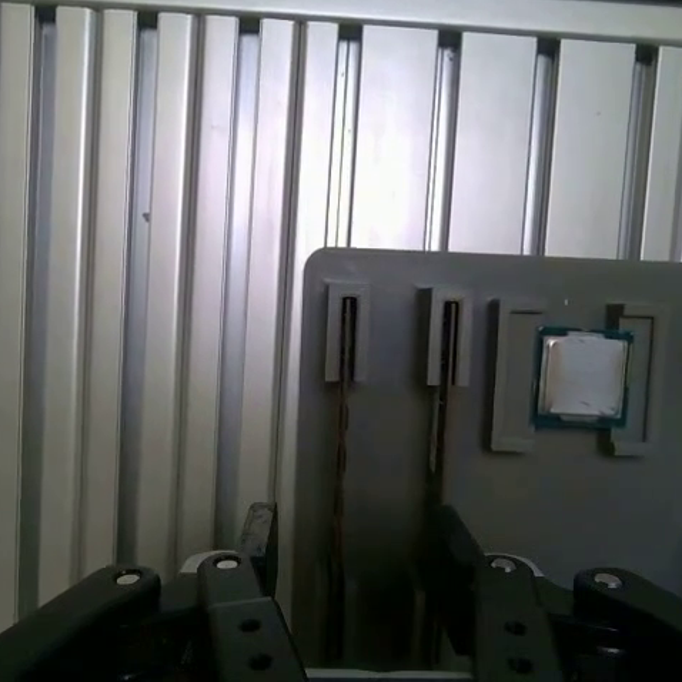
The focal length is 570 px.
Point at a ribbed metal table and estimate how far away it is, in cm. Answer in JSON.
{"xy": [70, 283], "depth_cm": 22.3}
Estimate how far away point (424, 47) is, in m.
0.220
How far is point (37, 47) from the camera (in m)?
0.219
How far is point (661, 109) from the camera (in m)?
0.222
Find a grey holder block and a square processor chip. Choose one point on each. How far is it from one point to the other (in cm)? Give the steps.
Grey holder block: at (397, 484), depth ≈ 22.2 cm
Square processor chip: at (582, 377), depth ≈ 20.8 cm
Difference in the image plane ≈ 7.9 cm
Depth difference = 22.2 - 20.8 = 1.4 cm
Straight-line distance = √(difference in the image plane² + depth difference²) = √(7.9² + 1.4²) = 8.0 cm
